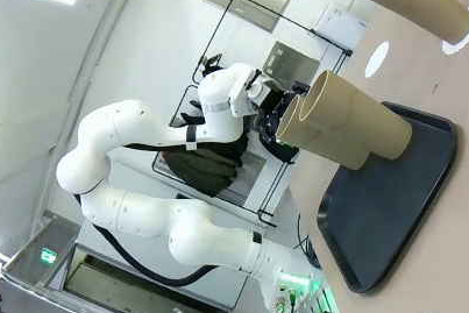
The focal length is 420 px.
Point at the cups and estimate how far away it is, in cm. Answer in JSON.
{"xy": [355, 122], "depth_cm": 58.5}
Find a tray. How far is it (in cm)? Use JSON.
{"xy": [384, 199], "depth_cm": 61.6}
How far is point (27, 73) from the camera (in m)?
2.731
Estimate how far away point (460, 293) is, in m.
0.387
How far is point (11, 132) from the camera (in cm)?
284.1
